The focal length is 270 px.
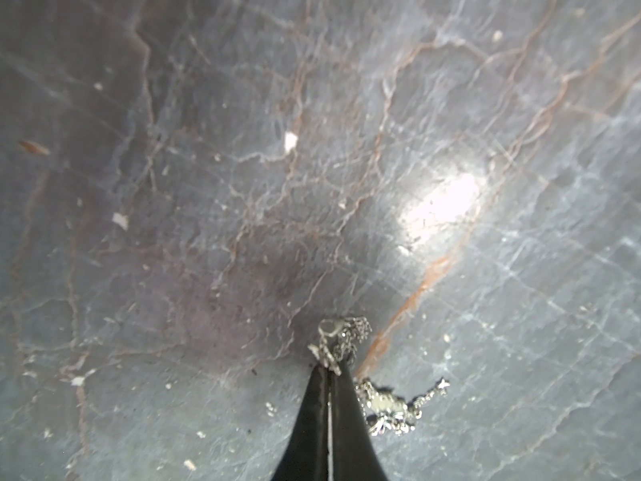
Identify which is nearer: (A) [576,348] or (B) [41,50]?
(B) [41,50]

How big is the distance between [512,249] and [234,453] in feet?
0.417

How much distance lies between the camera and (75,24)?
0.201 ft

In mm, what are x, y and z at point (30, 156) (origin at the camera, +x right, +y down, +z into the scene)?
(-75, -20, 72)

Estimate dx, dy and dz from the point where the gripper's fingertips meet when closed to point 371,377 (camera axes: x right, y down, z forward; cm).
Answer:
(1.5, -0.1, 0.2)

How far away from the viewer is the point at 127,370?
9.8cm

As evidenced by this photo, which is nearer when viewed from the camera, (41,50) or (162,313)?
(41,50)

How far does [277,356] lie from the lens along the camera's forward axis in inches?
3.75

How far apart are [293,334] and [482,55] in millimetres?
90

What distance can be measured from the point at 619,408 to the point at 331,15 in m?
0.166

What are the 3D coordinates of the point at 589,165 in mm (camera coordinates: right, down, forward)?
(73, -19, 70)

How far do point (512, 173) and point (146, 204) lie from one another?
3.99 inches

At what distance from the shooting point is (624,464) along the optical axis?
0.381 ft

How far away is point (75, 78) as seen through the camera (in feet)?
0.214

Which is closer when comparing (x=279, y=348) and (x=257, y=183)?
(x=257, y=183)

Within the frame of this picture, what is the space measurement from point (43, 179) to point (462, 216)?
0.115 m

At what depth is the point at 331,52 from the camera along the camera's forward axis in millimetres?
62

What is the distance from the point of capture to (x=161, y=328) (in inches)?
3.60

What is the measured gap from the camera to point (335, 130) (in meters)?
0.068

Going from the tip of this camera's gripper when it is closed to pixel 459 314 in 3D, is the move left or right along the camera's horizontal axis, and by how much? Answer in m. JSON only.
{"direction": "right", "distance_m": 0.042}

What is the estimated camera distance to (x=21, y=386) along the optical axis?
0.333ft

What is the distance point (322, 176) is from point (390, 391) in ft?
0.257

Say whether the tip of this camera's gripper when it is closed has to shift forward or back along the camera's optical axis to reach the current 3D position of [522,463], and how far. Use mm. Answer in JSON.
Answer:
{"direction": "forward", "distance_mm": 19}

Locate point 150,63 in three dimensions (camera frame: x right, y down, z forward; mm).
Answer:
(-40, -39, 64)

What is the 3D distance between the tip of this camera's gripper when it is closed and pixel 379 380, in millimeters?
18
